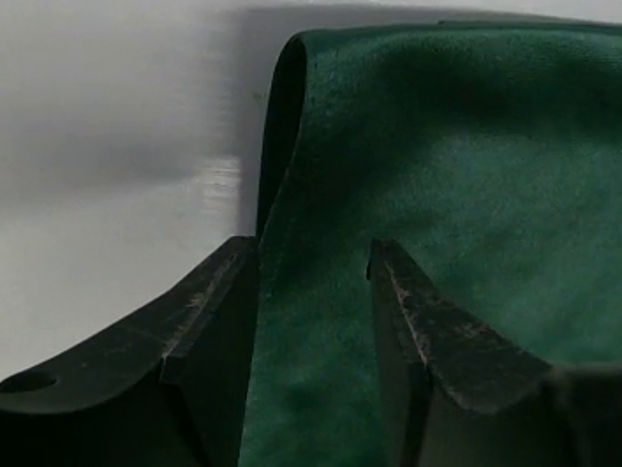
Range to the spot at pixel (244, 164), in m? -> 0.17m
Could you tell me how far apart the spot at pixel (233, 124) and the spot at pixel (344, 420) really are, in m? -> 0.10m
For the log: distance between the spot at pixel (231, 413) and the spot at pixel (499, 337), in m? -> 0.04m
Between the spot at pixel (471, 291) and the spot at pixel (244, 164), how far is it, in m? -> 0.08m
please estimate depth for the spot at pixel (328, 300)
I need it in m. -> 0.19m
